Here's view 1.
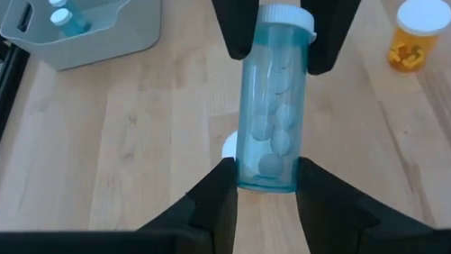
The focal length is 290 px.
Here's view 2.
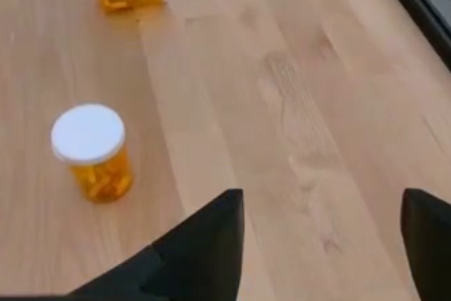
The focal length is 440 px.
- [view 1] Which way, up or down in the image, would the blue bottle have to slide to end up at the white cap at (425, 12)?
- Up
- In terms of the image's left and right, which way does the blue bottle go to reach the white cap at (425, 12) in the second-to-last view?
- Right
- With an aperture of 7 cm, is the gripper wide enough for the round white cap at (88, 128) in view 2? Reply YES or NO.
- YES
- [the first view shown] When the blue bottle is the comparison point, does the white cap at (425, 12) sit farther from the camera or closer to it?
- Farther
